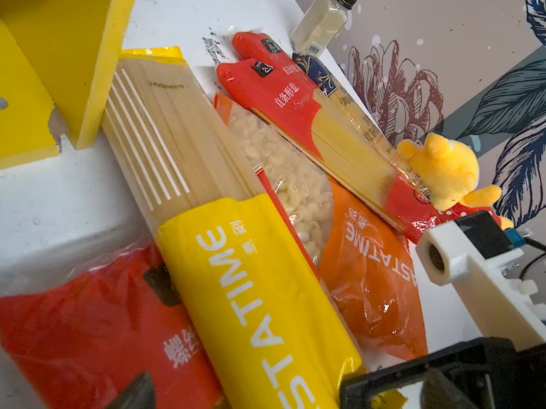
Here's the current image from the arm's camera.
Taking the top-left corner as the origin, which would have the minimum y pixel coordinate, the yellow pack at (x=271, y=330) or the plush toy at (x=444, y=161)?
the plush toy
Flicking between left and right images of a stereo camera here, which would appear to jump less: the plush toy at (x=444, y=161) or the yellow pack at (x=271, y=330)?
the plush toy
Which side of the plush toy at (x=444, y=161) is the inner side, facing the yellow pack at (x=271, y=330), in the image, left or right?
left
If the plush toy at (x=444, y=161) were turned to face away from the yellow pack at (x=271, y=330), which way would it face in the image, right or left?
right
